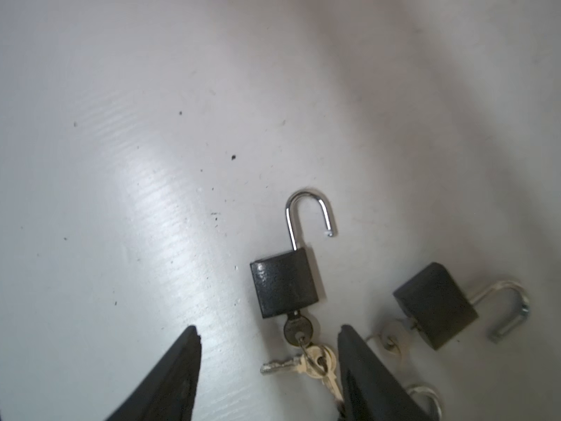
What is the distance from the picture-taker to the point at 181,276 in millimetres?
139

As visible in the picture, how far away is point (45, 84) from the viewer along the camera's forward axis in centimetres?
14.7

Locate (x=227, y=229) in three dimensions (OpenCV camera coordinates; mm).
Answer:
(-32, 10, 140)

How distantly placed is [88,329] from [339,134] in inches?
7.33

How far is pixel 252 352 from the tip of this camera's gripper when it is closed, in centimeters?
5.0

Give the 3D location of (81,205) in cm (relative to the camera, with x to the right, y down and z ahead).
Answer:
(-12.5, -0.3, 14.2)

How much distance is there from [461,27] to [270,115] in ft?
0.415

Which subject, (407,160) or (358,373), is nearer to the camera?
(358,373)

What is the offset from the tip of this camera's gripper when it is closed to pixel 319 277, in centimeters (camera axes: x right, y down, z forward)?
(2.8, -1.2, 4.3)

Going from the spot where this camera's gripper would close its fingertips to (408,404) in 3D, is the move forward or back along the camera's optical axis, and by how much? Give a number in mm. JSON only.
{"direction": "back", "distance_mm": 33}

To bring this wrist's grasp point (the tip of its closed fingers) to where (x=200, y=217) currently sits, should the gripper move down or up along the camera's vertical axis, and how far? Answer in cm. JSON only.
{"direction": "up", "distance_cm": 4.4}

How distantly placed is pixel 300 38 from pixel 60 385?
24.5 cm

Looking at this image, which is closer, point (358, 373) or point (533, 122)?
point (358, 373)

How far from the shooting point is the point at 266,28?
147 millimetres

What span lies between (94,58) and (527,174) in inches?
10.80

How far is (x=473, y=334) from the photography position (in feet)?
0.444

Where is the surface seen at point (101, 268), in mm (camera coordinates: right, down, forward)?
(-109, 33, 139)

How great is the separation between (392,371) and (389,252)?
2.37 inches

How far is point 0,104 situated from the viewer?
14.7 centimetres

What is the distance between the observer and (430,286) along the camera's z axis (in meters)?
0.128

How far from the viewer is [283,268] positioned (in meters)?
0.127

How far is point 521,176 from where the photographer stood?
5.53 inches

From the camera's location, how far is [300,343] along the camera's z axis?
5.21 inches

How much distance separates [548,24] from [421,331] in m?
0.187

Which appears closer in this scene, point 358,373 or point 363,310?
point 358,373
